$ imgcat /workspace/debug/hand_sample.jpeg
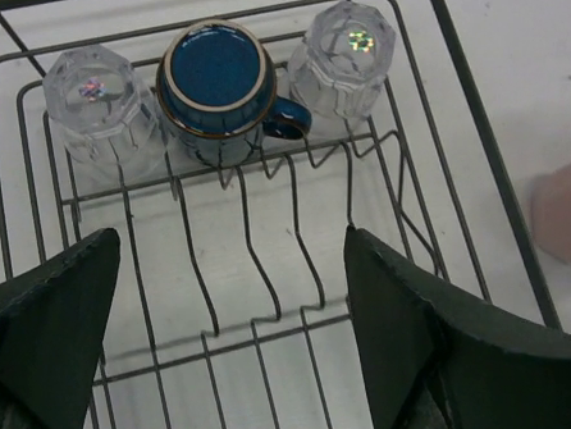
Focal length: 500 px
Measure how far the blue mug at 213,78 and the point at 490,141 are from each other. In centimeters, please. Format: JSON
{"value_cm": 14}
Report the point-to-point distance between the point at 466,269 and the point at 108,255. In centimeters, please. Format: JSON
{"value_cm": 27}
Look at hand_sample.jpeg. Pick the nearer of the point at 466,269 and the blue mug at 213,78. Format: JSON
{"value": "blue mug at 213,78"}
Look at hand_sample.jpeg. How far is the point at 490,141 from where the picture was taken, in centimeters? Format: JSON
{"value_cm": 25}
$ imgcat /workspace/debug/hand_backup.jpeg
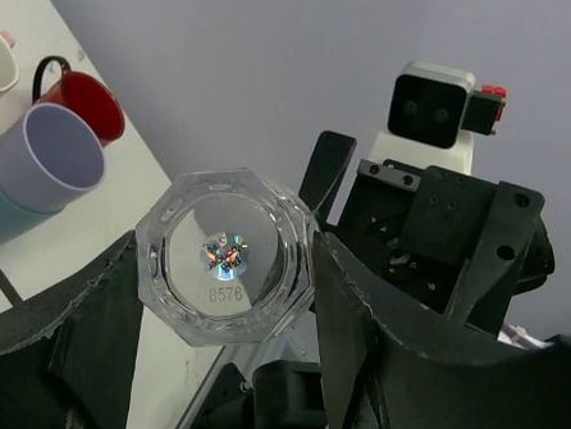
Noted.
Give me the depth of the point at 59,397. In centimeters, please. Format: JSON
{"value_cm": 9}
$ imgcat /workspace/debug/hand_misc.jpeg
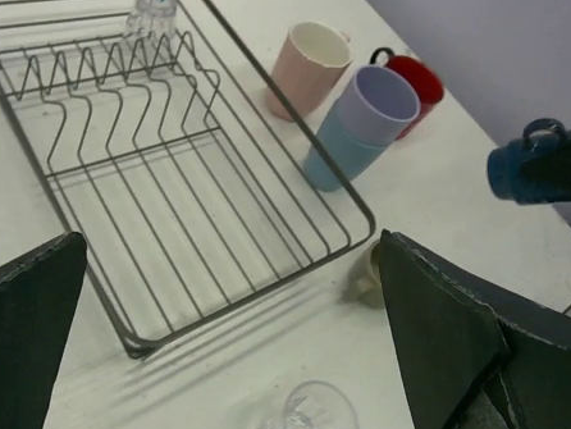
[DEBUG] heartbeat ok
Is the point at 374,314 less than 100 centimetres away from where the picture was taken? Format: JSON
{"value": true}
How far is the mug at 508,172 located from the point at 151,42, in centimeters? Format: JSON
{"value_cm": 44}
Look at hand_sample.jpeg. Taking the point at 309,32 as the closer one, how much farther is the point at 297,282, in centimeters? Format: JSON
{"value_cm": 7}
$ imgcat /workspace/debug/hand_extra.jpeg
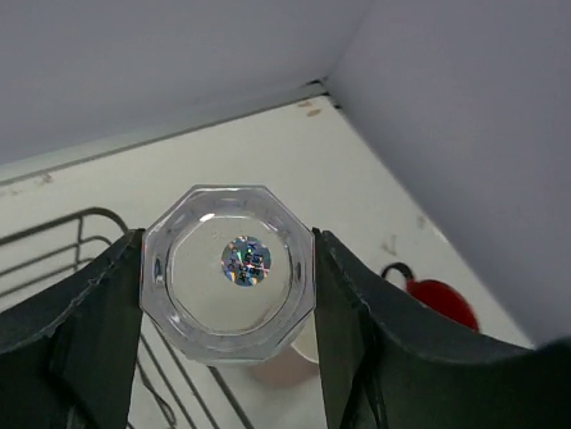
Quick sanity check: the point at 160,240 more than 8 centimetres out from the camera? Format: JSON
{"value": true}
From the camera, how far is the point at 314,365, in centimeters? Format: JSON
{"value_cm": 42}
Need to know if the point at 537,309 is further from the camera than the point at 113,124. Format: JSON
{"value": true}
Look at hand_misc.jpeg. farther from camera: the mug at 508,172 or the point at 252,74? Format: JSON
{"value": "point at 252,74"}
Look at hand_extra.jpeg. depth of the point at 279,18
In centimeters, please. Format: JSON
{"value_cm": 63}
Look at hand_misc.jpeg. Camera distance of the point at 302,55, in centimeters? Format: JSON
{"value_cm": 57}
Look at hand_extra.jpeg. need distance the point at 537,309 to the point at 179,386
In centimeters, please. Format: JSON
{"value_cm": 51}
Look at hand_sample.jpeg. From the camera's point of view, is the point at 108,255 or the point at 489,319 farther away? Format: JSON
{"value": "point at 108,255"}
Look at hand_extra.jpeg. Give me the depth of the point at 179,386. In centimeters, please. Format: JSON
{"value_cm": 47}
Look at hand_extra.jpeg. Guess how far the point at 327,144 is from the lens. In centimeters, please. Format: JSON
{"value_cm": 74}
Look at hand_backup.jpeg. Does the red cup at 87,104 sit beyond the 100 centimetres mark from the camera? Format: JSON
{"value": false}
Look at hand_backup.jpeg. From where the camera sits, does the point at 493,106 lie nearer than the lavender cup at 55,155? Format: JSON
{"value": true}
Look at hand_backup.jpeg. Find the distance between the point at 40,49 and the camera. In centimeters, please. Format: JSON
{"value_cm": 64}
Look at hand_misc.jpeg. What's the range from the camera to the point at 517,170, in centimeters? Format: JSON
{"value_cm": 46}
